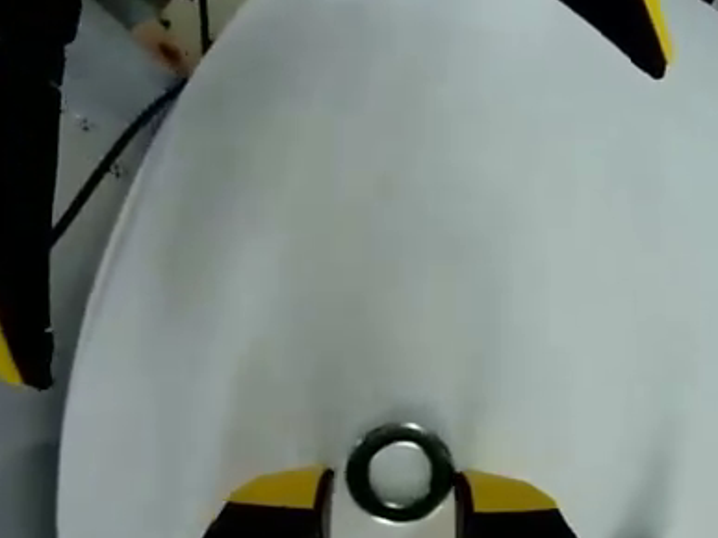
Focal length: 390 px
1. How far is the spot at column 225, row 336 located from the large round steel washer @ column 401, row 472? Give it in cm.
7.6cm.
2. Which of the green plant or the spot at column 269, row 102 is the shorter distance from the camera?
Not in view.
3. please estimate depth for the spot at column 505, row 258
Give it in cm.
13.5cm.
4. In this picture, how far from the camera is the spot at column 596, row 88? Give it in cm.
15.9cm.
